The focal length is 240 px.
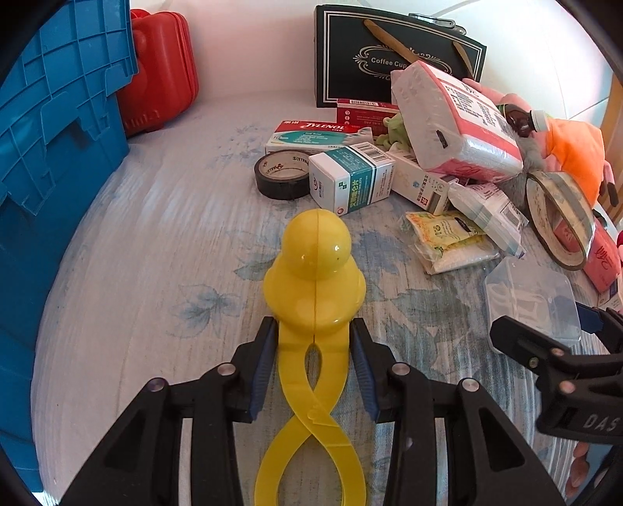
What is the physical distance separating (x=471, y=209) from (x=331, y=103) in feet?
0.927

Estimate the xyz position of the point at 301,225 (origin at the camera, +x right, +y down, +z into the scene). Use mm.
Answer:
(-3, -15, 98)

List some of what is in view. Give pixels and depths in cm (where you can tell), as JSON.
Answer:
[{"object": "blue crate", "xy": [51, 155]}, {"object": "red case", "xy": [164, 65]}, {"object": "yellow duck-shaped clamp toy", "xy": [315, 272], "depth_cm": 10.1}, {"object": "black tape roll", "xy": [282, 174]}]

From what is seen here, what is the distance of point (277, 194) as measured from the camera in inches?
7.18

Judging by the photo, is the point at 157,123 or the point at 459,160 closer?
the point at 459,160

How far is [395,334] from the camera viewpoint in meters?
0.123

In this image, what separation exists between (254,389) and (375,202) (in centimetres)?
16.1

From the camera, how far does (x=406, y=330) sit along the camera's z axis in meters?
0.124

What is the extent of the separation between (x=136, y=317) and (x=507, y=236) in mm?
265

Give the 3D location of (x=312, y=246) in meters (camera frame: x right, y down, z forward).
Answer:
(0.001, -0.006, 0.095)

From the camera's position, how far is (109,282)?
141 mm

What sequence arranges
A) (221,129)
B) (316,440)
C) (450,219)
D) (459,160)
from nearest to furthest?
(316,440) → (459,160) → (450,219) → (221,129)

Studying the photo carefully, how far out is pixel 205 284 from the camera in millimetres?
142

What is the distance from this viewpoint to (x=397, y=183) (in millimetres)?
177

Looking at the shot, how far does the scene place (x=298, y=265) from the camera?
0.101 m

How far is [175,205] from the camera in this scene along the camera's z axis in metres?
0.187

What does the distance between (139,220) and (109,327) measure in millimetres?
105

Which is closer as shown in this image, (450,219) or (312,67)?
(450,219)
